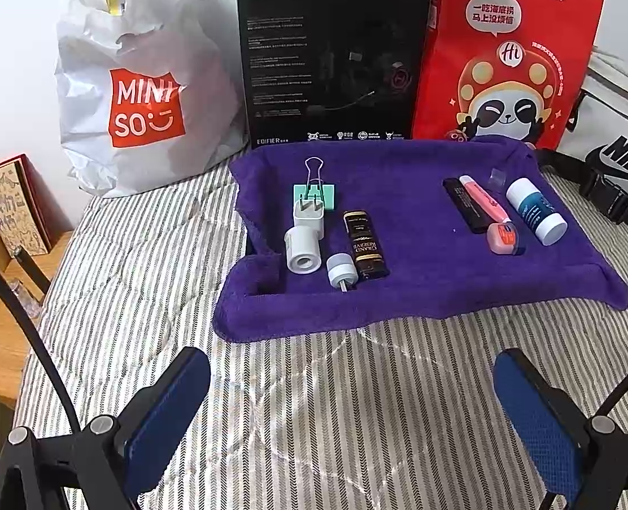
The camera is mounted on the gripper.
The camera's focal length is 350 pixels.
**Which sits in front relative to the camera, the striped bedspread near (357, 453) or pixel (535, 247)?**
the striped bedspread near (357, 453)

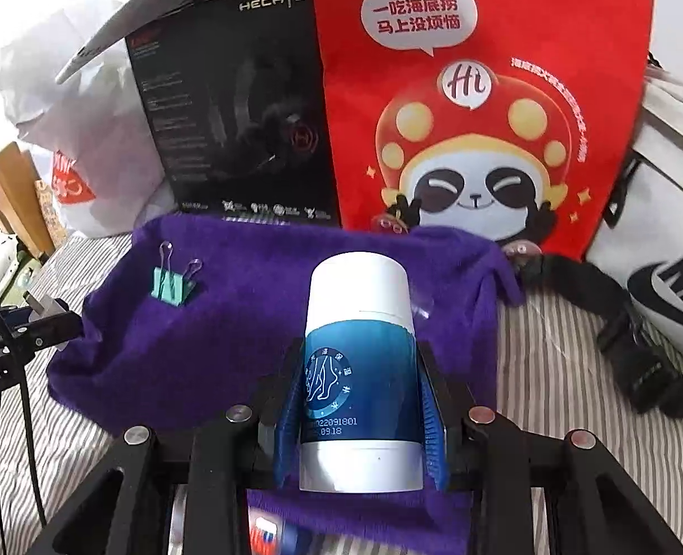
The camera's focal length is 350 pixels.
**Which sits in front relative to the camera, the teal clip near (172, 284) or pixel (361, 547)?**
pixel (361, 547)

